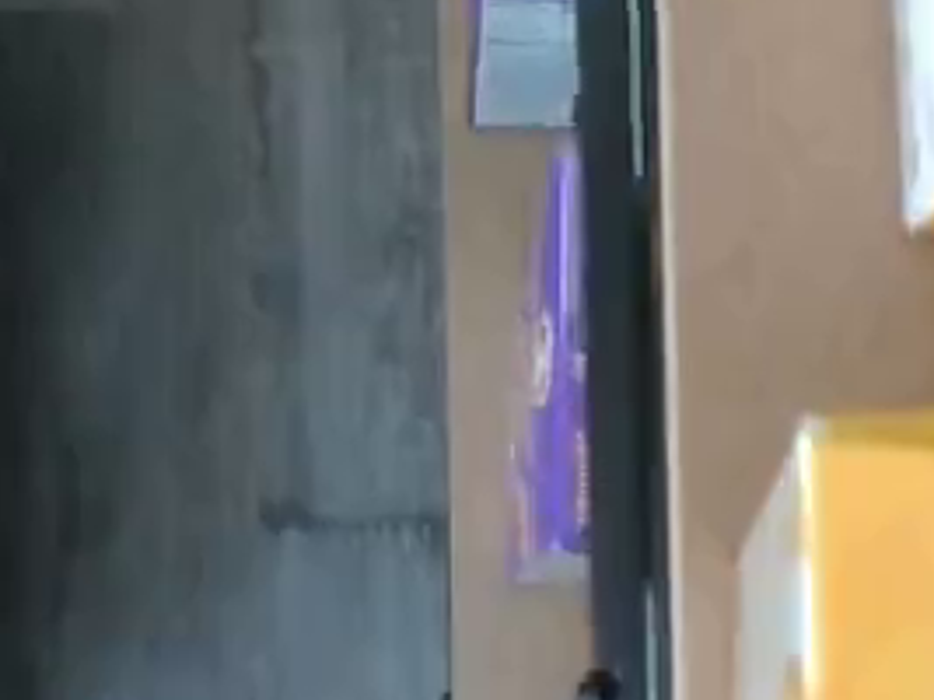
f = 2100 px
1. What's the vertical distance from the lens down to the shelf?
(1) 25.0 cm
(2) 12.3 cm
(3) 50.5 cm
(1)
